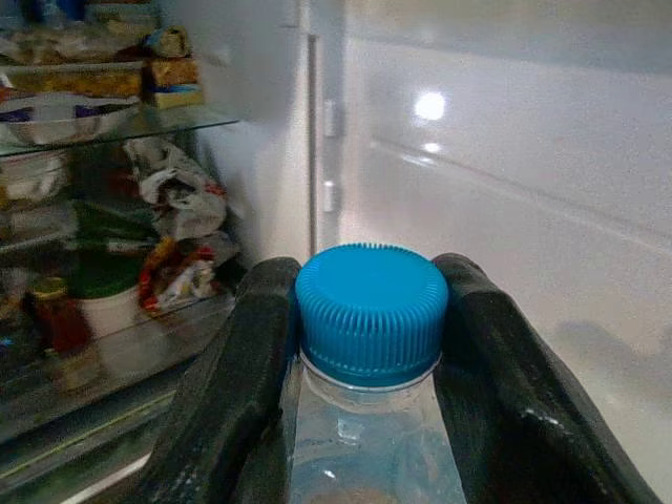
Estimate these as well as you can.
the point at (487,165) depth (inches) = 10.7
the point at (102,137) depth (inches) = 17.8
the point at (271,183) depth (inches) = 21.7
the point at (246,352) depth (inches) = 2.5
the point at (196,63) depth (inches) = 23.8
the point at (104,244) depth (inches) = 22.4
